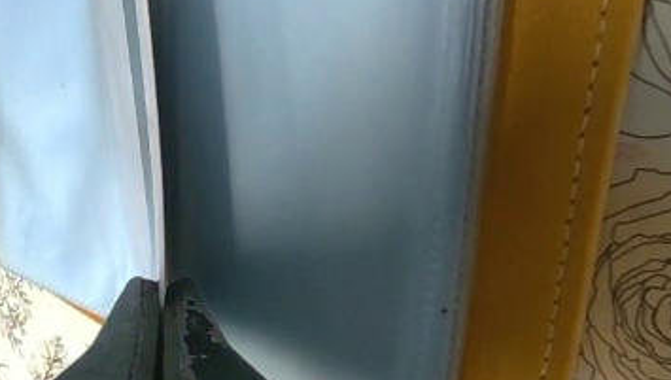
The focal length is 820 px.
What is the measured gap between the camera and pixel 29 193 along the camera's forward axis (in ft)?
0.607

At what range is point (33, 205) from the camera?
0.185m

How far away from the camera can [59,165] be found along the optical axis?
17.5 centimetres

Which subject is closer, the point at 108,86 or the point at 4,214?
the point at 108,86

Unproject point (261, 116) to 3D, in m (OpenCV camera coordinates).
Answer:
(-0.012, -0.011, 0.127)

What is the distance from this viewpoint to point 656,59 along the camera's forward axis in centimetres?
10.6

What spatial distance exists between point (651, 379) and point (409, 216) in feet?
0.122

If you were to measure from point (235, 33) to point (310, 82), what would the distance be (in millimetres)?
17

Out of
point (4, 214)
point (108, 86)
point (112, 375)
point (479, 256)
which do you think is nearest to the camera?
point (112, 375)

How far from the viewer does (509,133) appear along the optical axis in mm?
108

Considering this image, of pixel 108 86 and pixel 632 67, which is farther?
pixel 108 86

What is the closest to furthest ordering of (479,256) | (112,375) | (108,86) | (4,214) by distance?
(112,375) < (479,256) < (108,86) < (4,214)

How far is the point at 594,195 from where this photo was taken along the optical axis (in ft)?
0.359

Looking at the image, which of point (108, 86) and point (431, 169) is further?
point (108, 86)

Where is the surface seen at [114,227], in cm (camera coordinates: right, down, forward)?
(-4.6, 0.8, 16.4)

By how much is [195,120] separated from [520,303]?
0.059 meters

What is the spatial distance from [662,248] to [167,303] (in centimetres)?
6.9

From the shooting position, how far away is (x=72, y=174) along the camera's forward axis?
17.2cm

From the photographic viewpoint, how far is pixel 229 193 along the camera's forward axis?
0.136 metres

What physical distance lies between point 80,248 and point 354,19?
94mm

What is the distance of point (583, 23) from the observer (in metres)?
0.102

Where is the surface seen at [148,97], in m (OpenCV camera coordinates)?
(-0.032, -0.016, 0.138)

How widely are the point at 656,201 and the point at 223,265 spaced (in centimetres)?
6.6
